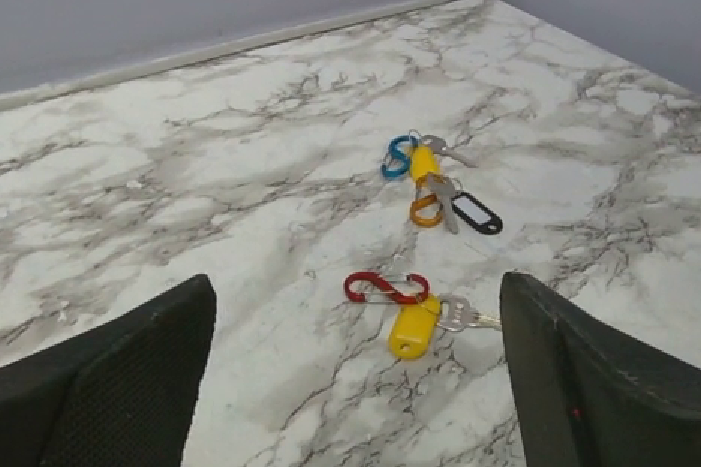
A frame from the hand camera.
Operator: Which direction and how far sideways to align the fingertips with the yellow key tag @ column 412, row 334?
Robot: right: 2.3 cm
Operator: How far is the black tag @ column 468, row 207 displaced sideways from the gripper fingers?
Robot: right: 6.8 cm
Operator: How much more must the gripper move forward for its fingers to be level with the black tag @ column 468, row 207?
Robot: approximately 19.2 cm
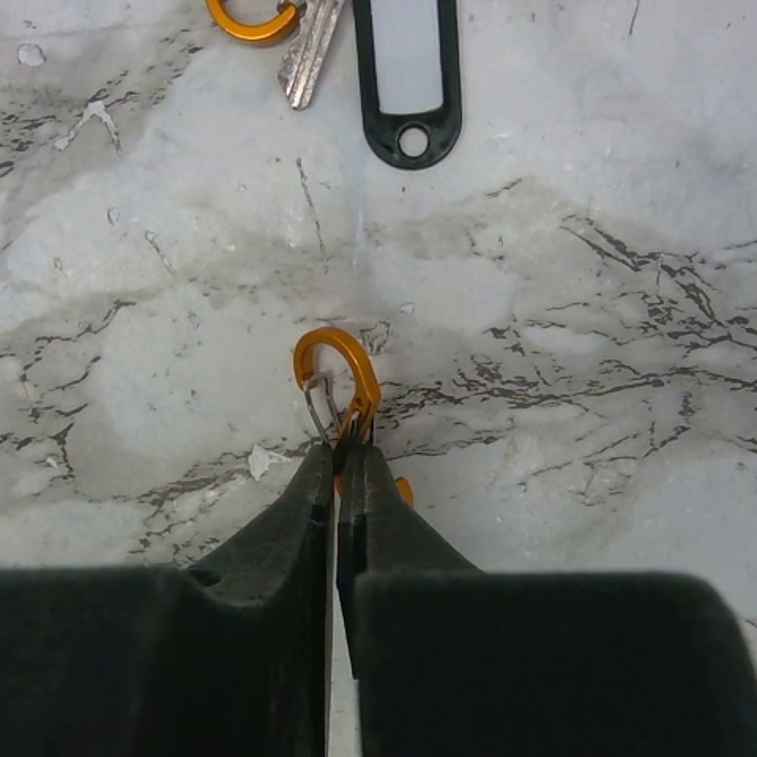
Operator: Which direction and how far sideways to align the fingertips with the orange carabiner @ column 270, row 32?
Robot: left: 1.4 cm
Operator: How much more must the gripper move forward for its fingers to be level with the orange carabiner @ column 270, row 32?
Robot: approximately 6.1 cm
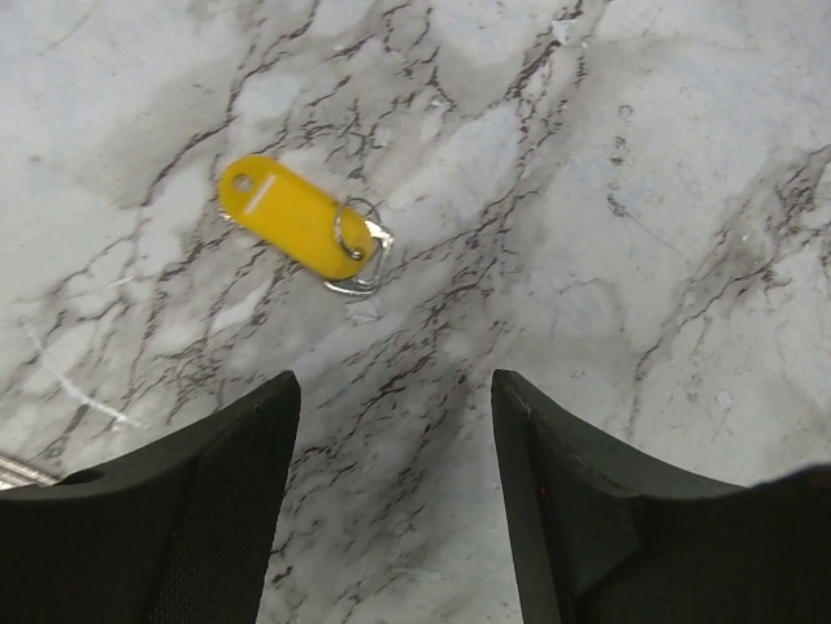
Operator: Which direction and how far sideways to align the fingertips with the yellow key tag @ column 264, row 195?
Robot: left: 3.8 cm
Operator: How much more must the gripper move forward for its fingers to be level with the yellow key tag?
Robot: approximately 4.1 cm
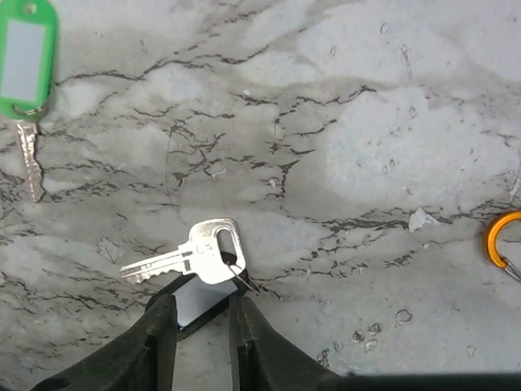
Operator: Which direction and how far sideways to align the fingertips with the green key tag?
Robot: left: 6.8 cm
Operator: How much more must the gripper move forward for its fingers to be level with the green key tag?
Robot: approximately 8.9 cm
